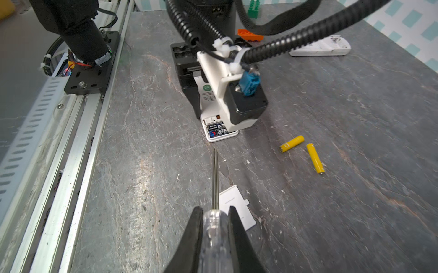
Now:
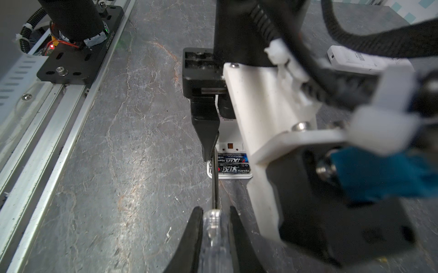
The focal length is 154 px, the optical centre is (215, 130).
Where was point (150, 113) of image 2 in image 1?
[153, 105]
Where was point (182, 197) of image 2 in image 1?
[184, 155]
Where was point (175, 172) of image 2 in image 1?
[177, 141]
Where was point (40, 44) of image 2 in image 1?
[58, 69]
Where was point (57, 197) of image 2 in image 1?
[97, 166]
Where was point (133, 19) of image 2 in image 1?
[128, 40]
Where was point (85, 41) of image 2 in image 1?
[96, 60]
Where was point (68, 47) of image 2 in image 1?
[83, 67]
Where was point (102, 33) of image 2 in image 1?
[107, 53]
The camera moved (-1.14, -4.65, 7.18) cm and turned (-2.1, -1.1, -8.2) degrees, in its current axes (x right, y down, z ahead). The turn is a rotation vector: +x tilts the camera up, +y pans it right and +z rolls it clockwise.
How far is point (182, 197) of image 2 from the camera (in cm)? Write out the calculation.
Match in image 1: (184, 155)
Lens distortion: small
Without the rotation = (184, 155) rotated by (2.1, 1.1, 8.2) degrees = (184, 145)
Disparity in y = 145 - 197 = -52 px
Pixels from centre = 145 - 130 = 15 px
Depth = (focal length * move down - pixels from centre * move ahead) / disparity = (154 * (-4.65) - 15 * 7.18) / (-52) = (-716.1 - 107.7) / (-52) = -823.8 / (-52) = 15.8 cm
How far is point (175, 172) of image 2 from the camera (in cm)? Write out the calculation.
Match in image 1: (177, 141)
Lens distortion: small
Without the rotation = (177, 141) rotated by (2.1, 1.1, 8.2) degrees = (179, 130)
Disparity in y = 130 - 172 = -42 px
Pixels from centre = 130 - 130 = 0 px
Depth = (focal length * move down - pixels from centre * move ahead) / disparity = (154 * (-4.65) - 0 * 7.18) / (-42) = (-716.1 - 0) / (-42) = -716.1 / (-42) = 17.1 cm
